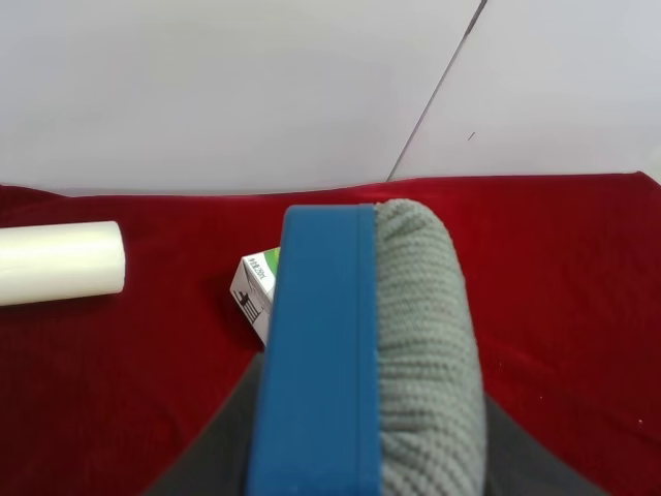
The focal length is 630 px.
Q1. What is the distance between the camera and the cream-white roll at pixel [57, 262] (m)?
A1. 0.396 m

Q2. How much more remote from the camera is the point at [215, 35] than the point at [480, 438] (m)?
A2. 0.380 m

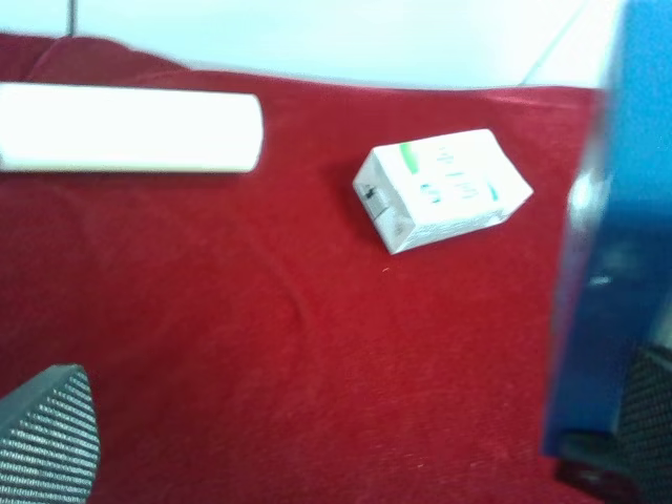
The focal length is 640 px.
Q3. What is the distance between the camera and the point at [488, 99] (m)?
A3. 0.580 m

